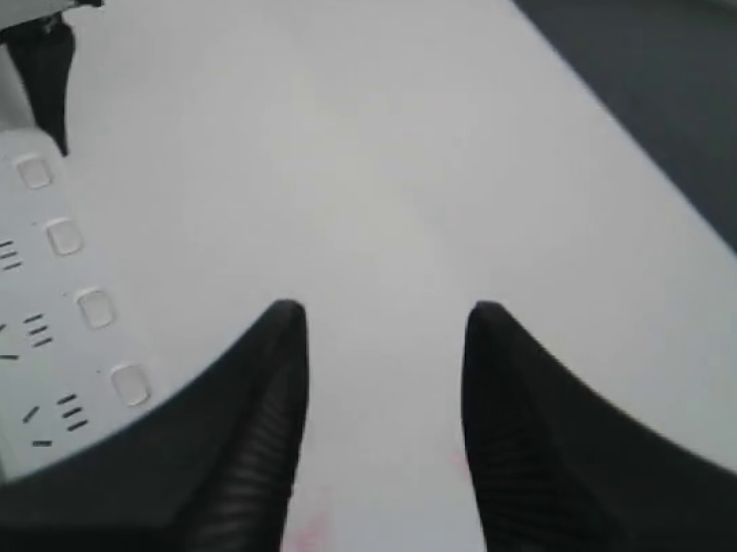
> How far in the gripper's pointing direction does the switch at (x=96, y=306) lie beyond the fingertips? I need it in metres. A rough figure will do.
0.18 m
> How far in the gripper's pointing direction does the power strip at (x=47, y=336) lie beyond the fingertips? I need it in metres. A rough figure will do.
0.16 m
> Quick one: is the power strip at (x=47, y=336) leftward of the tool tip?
yes
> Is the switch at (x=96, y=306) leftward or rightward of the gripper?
left
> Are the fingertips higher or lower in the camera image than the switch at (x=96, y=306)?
lower
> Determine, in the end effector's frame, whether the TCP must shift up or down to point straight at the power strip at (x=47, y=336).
down
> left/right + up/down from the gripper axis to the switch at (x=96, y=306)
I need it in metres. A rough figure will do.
left by 0.13 m / down by 0.08 m
